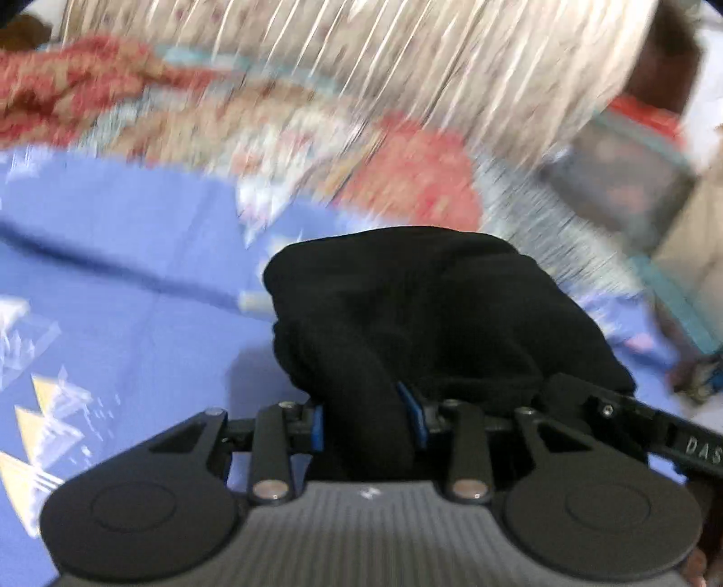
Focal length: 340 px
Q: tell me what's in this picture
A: a black gripper is at a bunched-up black cloth in front of a blue printed sheet, with colorful patterned fabrics blurred in the background.
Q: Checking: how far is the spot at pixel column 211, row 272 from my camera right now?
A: 333 mm.
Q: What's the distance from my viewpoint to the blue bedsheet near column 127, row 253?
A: 298 mm.
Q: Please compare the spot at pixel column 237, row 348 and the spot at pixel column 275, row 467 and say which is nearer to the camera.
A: The spot at pixel column 275, row 467.
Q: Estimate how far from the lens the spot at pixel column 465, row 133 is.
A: 1078 mm.
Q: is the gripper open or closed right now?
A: it's partly open, with its jaws apart.
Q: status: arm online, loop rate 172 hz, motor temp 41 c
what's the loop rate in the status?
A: the loop rate is 172 hz.
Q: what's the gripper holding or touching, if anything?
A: a black piece of cloth
